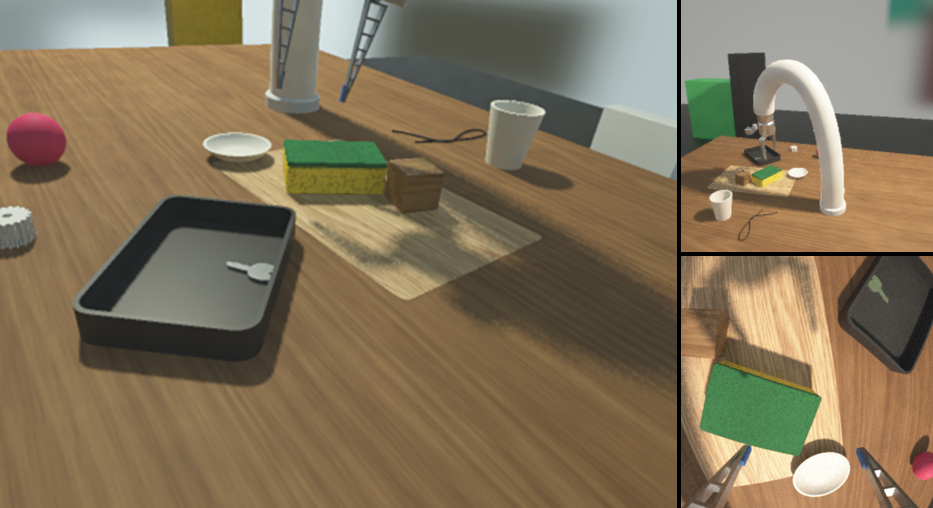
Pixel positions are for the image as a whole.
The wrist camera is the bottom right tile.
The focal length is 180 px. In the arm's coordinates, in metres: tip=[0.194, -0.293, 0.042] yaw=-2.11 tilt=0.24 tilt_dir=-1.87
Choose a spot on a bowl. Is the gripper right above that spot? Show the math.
Bowl: at (821, 474)
Going straight down, the gripper lands at: (790, 416)
Gap right in the picture ≈ 0.050 m
Gap up in the picture ≈ -0.110 m
Picture right, in the arm's axes = (cos(yaw), sin(yaw)) = (cos(-2.11), sin(-2.11)) = (-0.513, -0.858)
Picture up, in the arm's axes = (-sin(yaw), cos(yaw)) = (0.858, -0.513)
Move = gap right × picture right + gap up × picture up = 0.050 × (-0.513, -0.858) + (-0.110) × (0.858, -0.513) = (-0.120, 0.014) m
Goal = tip + move = (0.194, -0.293) + (-0.120, 0.014) = (0.074, -0.279) m
Length of the move = √((-0.120)² + 0.014²) = 0.121 m
Lined up (within 0.02 m)? 0.121 ≥ 0.02, so no
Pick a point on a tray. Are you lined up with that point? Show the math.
Tray: at (901, 311)
Going straight down, the gripper lands at: (790, 416)
Gap right in the picture ≈ 0.165 m
Gap up in the picture ≈ 0.129 m
Picture right, in the arm's axes = (cos(yaw), sin(yaw)) = (cos(-2.11), sin(-2.11)) = (-0.513, -0.858)
Picture up, in the arm's axes = (-sin(yaw), cos(yaw)) = (0.858, -0.513)
Move = gap right × picture right + gap up × picture up = 0.165 × (-0.513, -0.858) + 0.129 × (0.858, -0.513) = (0.026, -0.208) m
Goal = tip + move = (0.194, -0.293) + (0.026, -0.208) = (0.220, -0.501) m
Length of the move = √(0.026² + (-0.208)²) = 0.210 m
Lined up (within 0.02 m)? 0.210 ≥ 0.02, so no
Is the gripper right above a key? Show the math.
Key: at (877, 287)
Going straight down, the gripper lands at: (790, 416)
Gap right in the picture ≈ 0.119 m
Gap up in the picture ≈ 0.154 m
Picture right, in the arm's axes = (cos(yaw), sin(yaw)) = (cos(-2.11), sin(-2.11)) = (-0.513, -0.858)
Picture up, in the arm's axes = (-sin(yaw), cos(yaw)) = (0.858, -0.513)
Move = gap right × picture right + gap up × picture up = 0.119 × (-0.513, -0.858) + 0.154 × (0.858, -0.513) = (0.071, -0.181) m
Goal = tip + move = (0.194, -0.293) + (0.071, -0.181) = (0.265, -0.474) m
Length of the move = √(0.071² + (-0.181)²) = 0.194 m
Lined up (within 0.02 m)? 0.194 ≥ 0.02, so no
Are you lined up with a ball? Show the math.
Ball: at (925, 465)
Going straight down, the gripper lands at: (790, 416)
Gap right in the picture ≈ 0.241 m
Gap up in the picture ≈ -0.124 m
Picture right, in the arm's axes = (cos(yaw), sin(yaw)) = (cos(-2.11), sin(-2.11)) = (-0.513, -0.858)
Picture up, in the arm's axes = (-sin(yaw), cos(yaw)) = (0.858, -0.513)
Move = gap right × picture right + gap up × picture up = 0.241 × (-0.513, -0.858) + (-0.124) × (0.858, -0.513) = (-0.230, -0.143) m
Goal = tip + move = (0.194, -0.293) + (-0.230, -0.143) = (-0.036, -0.436) m
Length of the move = √((-0.230)² + (-0.143)²) = 0.271 m
Lined up (within 0.02 m)? 0.271 ≥ 0.02, so no
